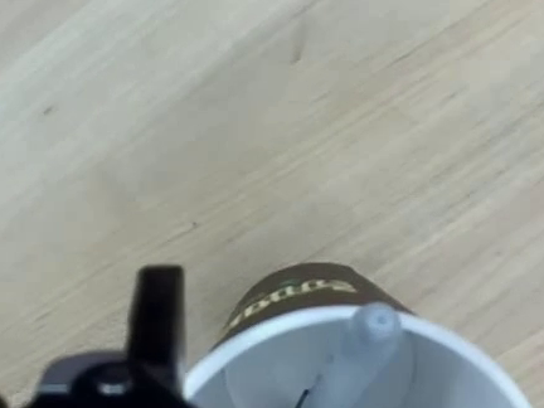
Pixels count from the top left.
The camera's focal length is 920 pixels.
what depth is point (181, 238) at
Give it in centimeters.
29.7 centimeters
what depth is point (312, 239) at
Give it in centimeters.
29.8 centimeters
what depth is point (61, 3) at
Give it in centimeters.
28.6 centimeters
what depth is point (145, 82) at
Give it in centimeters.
29.0 centimeters
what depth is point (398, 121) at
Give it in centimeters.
29.3 centimeters
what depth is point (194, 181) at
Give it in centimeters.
29.5 centimeters
